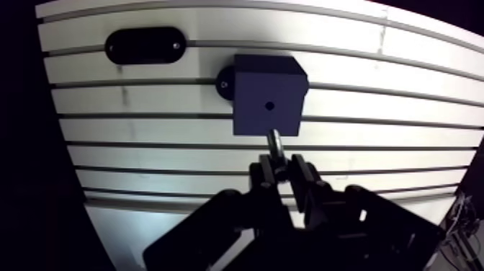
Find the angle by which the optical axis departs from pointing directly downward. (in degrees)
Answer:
32
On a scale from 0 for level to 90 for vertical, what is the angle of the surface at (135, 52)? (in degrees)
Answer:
6
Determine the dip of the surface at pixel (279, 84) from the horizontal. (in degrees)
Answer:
1
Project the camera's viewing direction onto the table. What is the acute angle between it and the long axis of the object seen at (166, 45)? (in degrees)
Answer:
82
